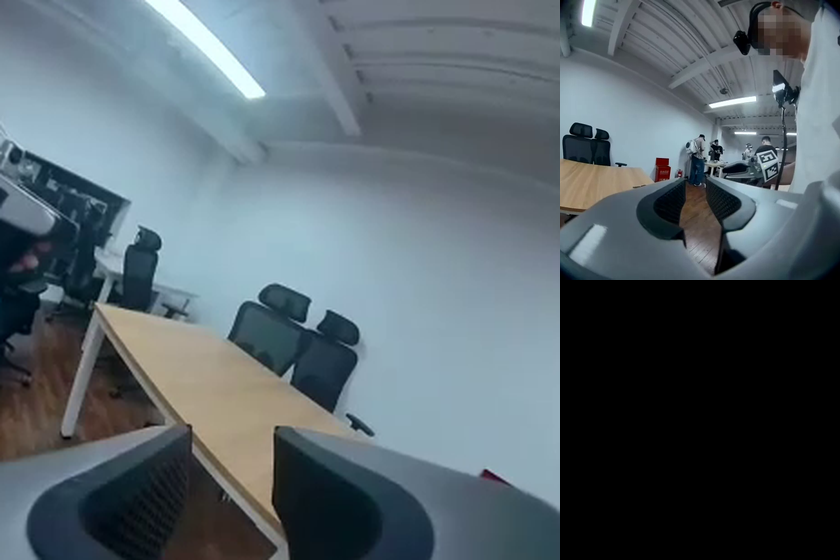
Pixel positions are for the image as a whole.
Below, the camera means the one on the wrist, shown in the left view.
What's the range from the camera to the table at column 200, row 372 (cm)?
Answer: 80.0 centimetres, roughly.
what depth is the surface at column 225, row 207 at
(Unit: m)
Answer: Close to 2.446 metres.
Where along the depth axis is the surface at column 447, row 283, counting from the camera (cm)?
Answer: 142.4 centimetres.
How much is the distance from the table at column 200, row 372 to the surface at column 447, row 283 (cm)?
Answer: Roughly 135.0 centimetres.
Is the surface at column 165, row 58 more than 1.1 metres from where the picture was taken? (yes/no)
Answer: yes
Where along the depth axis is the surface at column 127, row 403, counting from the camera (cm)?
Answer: Looks like 127.2 centimetres.
